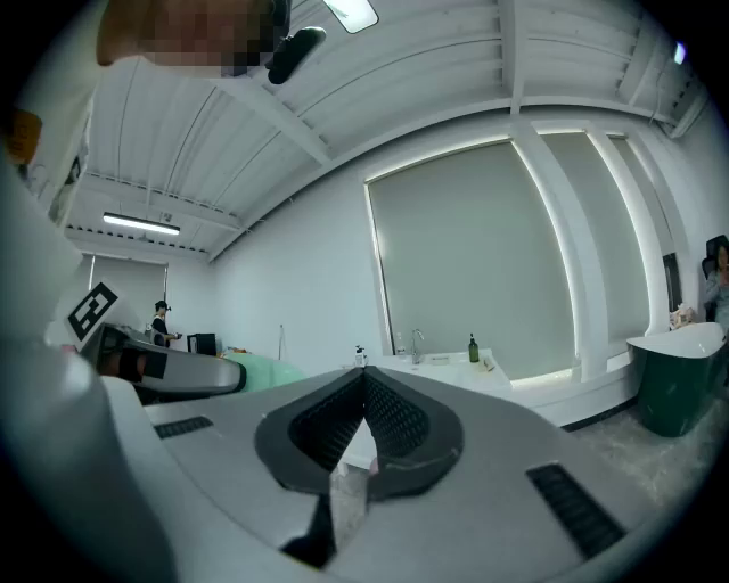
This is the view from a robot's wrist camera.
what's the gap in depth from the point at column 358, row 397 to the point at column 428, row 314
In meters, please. 1.27 m
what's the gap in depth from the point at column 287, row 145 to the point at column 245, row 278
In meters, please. 1.12 m
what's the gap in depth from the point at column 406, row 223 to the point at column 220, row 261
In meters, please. 1.78 m
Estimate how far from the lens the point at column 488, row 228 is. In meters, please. 1.17 m
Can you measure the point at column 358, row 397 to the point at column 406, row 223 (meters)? 1.59 m
